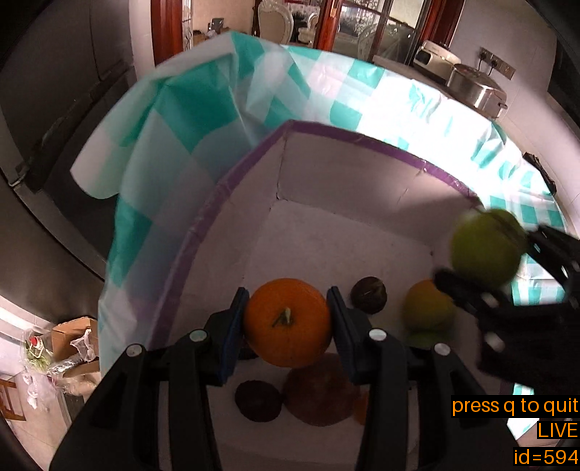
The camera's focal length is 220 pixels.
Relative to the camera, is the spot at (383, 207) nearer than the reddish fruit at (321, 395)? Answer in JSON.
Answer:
{"result": false}
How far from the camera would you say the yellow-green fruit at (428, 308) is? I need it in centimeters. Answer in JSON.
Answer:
{"result_cm": 18.3}
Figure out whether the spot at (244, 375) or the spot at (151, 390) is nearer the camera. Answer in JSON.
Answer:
{"result": "spot at (151, 390)"}
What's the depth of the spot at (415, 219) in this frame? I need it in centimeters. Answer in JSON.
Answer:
{"result_cm": 25.6}
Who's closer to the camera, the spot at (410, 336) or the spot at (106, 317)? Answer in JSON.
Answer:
{"result": "spot at (106, 317)"}
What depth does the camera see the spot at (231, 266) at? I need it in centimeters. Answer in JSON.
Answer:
{"result_cm": 18.7}
